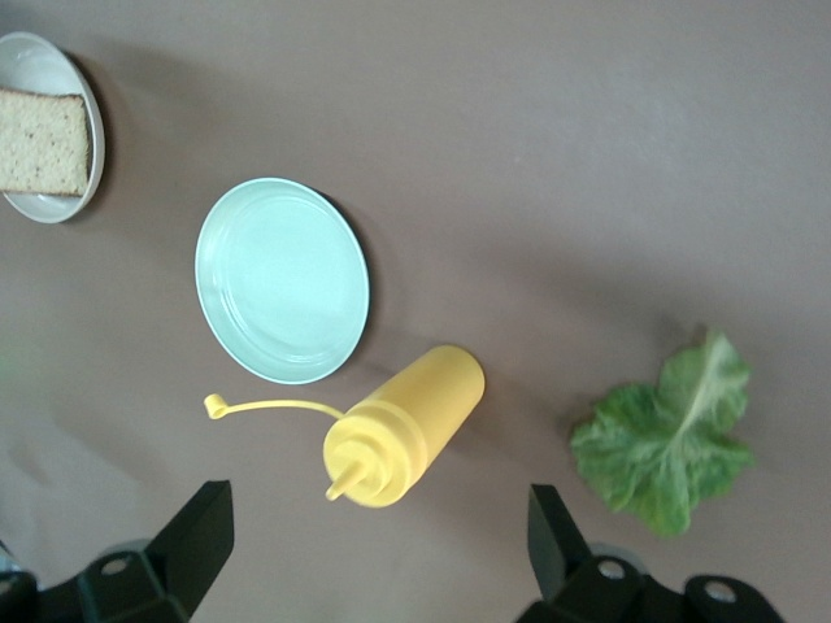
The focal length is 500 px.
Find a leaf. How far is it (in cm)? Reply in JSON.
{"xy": [656, 453], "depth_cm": 38.9}
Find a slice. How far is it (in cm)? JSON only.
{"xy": [44, 135], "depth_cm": 56.3}
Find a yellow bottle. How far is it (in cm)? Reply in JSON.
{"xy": [382, 444], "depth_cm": 30.9}
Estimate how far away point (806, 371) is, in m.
0.353
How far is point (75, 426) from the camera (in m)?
0.690
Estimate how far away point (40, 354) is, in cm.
68.7
